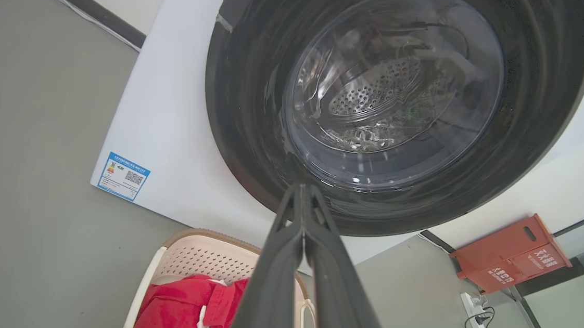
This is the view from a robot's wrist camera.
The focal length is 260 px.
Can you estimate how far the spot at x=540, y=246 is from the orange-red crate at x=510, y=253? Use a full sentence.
A string stretched from the orange-red crate at x=510, y=253 to the spot at x=540, y=246 would measure 12.8cm.

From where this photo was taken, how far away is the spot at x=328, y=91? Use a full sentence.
The estimated depth of the spot at x=328, y=91 from the camera is 36.7cm.

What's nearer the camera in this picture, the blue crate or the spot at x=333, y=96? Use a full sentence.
There isn't a blue crate in this view.

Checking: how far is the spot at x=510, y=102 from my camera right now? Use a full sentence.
The spot at x=510, y=102 lies at roughly 31.6cm from the camera.

